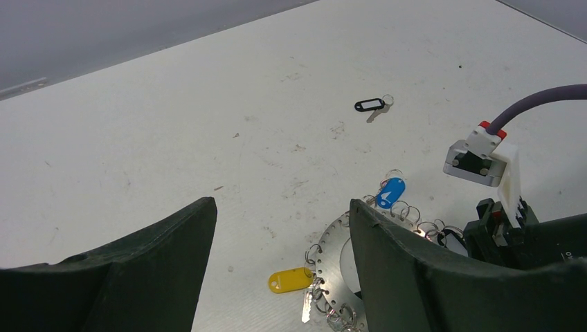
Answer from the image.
how far away is the blue tag at 390,194 from the camera in this shot
Measure in mm. Roughly is fine. Leave out the unit.
Answer: 379
how far away is the yellow tag at 294,279 from the camera in this shot
Measure in mm. Roughly is fine. Leave out the unit.
Answer: 323
To center the gripper on the blue tag at 390,194, go left or right?
Answer: right
In which direction and by how much should the end effector translate sideways to align with the yellow tag at 294,279? Measure in mm. Roughly is fine. Leave out the unit. Use signs: + is right.
Answer: 8
